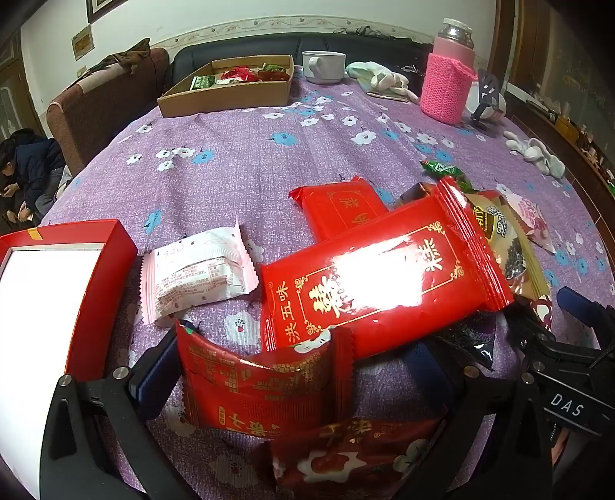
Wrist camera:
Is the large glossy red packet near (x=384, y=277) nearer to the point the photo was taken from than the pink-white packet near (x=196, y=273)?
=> Yes
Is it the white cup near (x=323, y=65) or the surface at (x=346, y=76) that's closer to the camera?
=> The white cup near (x=323, y=65)
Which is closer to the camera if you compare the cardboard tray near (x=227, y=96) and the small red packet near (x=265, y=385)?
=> The small red packet
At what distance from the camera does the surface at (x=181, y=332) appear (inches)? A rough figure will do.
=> Approx. 3 inches
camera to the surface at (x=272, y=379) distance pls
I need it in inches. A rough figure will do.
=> Approx. 3 inches
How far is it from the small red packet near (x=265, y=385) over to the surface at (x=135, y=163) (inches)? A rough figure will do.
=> Approx. 10 inches
